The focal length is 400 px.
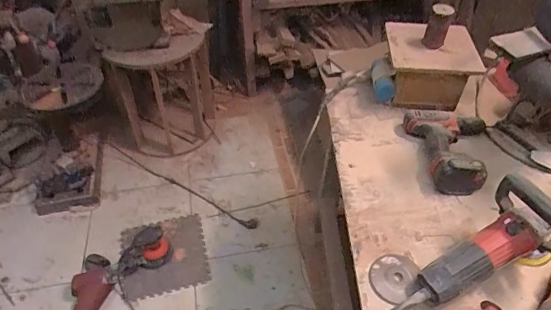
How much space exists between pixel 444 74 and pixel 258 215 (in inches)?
36.13

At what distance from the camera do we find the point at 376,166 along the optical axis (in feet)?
2.787

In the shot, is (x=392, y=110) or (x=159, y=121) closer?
(x=392, y=110)

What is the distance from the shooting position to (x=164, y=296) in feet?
4.448

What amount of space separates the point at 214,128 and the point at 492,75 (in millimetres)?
1268

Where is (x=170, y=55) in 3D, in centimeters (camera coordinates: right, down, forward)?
(-38.8, -36.6, 149.0)

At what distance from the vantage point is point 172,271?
1.425 m

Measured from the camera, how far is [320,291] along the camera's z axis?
134.6 centimetres

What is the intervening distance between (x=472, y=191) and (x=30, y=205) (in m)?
1.602

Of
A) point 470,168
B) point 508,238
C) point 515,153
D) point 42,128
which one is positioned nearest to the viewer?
point 508,238

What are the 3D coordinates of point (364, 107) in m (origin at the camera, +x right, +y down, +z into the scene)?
(0.213, -0.113, 0.972)

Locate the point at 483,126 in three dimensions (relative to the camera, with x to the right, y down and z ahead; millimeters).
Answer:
(454, -63, 885)

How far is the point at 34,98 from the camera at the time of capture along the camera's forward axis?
4.733 ft

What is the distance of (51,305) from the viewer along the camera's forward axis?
135.7 cm

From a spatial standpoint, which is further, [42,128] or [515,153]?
[42,128]

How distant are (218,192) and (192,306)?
0.508m

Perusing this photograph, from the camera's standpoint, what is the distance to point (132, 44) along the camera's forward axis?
170.9cm

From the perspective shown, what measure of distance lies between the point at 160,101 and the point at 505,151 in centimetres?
133.2

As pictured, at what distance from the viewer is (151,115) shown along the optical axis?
1821mm

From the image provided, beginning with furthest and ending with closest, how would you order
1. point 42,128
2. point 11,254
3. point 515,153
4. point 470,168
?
point 42,128 → point 11,254 → point 515,153 → point 470,168

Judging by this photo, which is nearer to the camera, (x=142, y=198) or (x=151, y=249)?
(x=151, y=249)

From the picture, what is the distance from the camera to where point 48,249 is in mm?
1516

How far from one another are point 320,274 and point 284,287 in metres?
0.131
